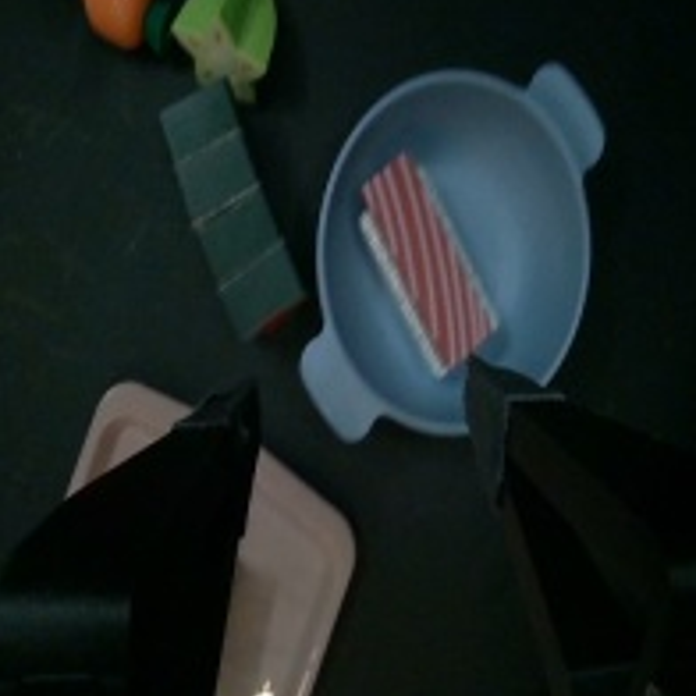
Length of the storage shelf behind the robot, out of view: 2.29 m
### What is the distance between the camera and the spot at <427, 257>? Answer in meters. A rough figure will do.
0.26 meters

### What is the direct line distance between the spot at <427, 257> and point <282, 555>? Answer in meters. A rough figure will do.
0.14 meters

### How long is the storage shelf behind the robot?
2.29 m

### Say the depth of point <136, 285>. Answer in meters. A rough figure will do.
0.30 meters

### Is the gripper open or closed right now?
The gripper is open, with a wide gap between its two jaws.

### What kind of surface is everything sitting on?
A dark, plain flat surface.

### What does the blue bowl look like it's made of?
It looks like it's made of smooth plastic.

